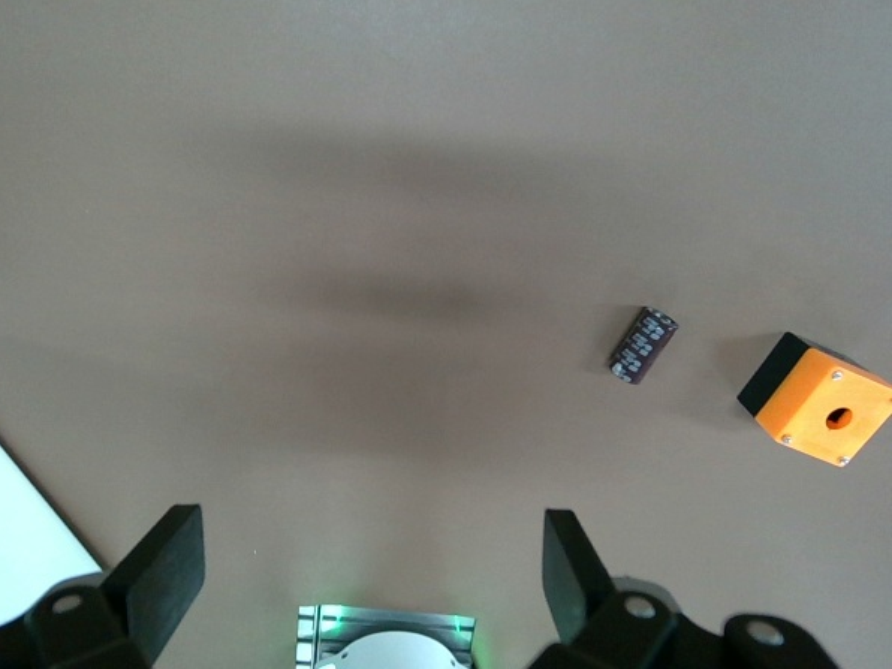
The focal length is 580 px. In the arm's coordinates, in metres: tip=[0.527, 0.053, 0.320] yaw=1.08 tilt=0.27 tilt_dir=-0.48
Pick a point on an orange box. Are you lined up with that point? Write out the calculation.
Orange box: at (817, 400)
Spot straight below the gripper: (396, 234)
Offset right in the image: about 0.331 m
Offset up in the image: about -0.123 m
Image right, in the arm's axes = (cos(yaw), sin(yaw)) = (cos(1.08), sin(1.08)) = (0.471, 0.882)
Image up, in the arm's axes = (-sin(yaw), cos(yaw)) = (-0.882, 0.471)
Move = offset right * image right + offset up * image up = 0.331 * (0.471, 0.882) + (-0.123) * (-0.882, 0.471) = (0.264, 0.234) m
Goal = tip + move = (0.527, 0.053) + (0.264, 0.234) = (0.791, 0.287) m
Length of the move = sqrt(0.264^2 + 0.234^2) = 0.353 m
Lined up (within 0.02 m)? 0.353 >= 0.02, so no
